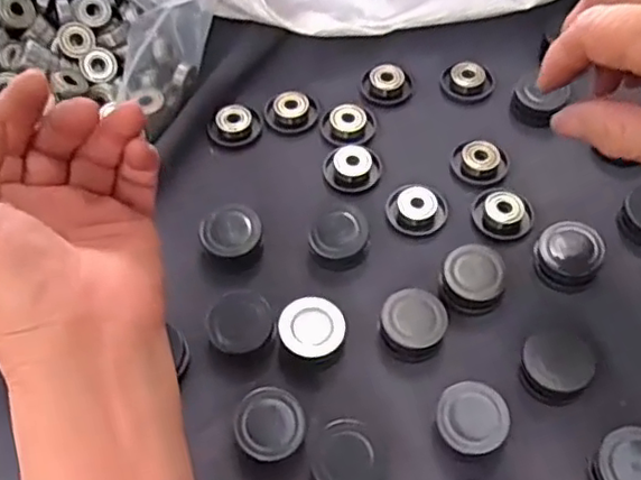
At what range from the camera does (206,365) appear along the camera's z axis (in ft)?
1.167

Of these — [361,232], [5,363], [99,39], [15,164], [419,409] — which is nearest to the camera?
[5,363]

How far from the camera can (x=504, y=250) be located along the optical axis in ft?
1.263

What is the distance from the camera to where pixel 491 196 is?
39.2 centimetres

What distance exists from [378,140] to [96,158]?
0.184 metres

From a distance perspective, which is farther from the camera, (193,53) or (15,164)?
(193,53)

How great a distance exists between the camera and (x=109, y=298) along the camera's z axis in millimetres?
261

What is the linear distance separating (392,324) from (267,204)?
0.111 meters

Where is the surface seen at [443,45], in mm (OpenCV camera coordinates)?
(81, -128, 462)

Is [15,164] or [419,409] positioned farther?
[419,409]

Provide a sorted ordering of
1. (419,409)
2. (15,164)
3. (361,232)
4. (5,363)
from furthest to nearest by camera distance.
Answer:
(361,232), (419,409), (15,164), (5,363)

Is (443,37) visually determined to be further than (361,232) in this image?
Yes

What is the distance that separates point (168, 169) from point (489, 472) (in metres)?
0.247

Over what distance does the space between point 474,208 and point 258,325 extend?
138 millimetres

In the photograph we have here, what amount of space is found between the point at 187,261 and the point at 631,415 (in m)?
0.236

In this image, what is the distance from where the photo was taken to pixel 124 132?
29.6 cm

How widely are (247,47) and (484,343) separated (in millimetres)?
245

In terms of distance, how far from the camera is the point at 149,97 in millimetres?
421

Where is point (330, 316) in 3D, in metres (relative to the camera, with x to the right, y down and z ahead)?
(0.005, 0.038, 0.350)

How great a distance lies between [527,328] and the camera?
0.358 meters

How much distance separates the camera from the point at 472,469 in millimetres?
321

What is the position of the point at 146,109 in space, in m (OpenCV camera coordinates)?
(-0.104, -0.078, 0.418)

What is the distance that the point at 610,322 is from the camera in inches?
14.10
